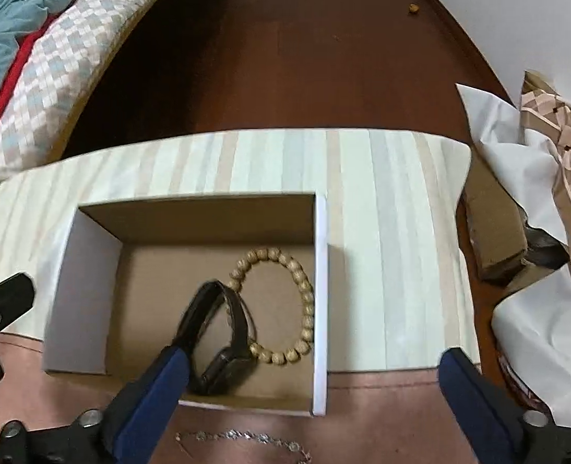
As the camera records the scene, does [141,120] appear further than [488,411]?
Yes

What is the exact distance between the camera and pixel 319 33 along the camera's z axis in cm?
109.8

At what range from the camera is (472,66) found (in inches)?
38.08

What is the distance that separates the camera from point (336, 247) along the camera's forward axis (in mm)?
241

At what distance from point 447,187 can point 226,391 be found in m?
0.254

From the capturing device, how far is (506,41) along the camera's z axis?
2.354ft

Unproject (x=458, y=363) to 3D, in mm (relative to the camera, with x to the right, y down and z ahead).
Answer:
(54, 41, 85)

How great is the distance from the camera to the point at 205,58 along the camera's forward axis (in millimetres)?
1090

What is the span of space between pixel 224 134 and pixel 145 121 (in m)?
0.832

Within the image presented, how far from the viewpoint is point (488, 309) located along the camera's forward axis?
23.78 inches

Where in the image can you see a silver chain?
(257, 454)

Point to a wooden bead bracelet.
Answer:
(301, 308)

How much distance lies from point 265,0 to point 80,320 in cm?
162.4

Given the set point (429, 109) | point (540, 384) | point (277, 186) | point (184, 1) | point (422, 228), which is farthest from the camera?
point (184, 1)

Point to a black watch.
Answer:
(223, 339)

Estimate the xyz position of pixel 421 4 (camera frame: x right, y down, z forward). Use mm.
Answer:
(638, -1158, 1205)

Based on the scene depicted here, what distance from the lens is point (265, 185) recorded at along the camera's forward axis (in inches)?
10.67

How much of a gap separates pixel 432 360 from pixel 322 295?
0.111 m

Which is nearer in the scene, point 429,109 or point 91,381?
point 91,381

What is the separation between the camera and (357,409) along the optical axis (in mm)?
190

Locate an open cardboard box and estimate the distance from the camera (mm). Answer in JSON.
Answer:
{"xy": [85, 292], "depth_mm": 205}
